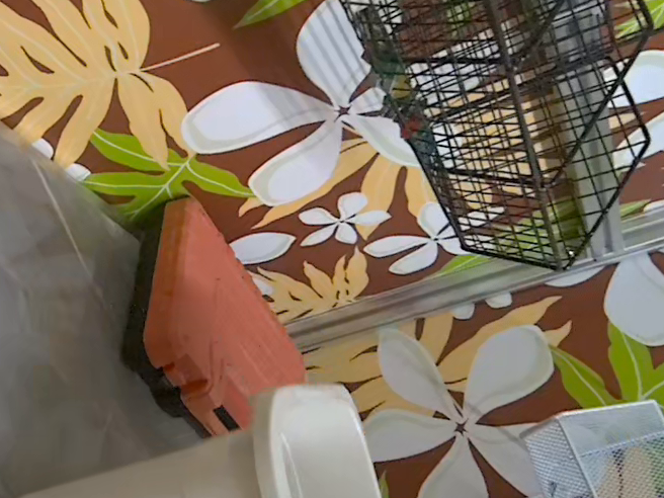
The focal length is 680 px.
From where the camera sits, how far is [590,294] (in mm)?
909

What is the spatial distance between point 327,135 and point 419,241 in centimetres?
24.9

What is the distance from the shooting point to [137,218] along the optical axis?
676 mm

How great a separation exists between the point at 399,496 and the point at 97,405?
48.5 cm

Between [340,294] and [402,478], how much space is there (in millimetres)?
221

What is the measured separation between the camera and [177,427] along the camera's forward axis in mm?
613

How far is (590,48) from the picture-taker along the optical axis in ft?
1.874

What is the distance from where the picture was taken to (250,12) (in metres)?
0.506

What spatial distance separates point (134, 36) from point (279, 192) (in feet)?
0.830

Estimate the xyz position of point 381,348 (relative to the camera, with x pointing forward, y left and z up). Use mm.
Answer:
(966, -52, -123)

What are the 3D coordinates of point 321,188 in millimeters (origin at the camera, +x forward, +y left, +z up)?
(721, 17, 57)

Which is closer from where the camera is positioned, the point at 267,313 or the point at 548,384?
the point at 267,313

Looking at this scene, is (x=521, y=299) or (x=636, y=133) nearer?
(x=636, y=133)

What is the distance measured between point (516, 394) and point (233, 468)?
62.0cm

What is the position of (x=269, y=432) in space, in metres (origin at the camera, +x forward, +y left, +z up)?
(0.319, 0.030, -0.079)

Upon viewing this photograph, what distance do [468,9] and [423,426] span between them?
509mm

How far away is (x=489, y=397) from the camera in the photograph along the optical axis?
0.898 m

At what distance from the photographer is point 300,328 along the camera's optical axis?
3.210 feet

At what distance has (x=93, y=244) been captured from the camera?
56.7cm

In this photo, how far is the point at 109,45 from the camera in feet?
1.609
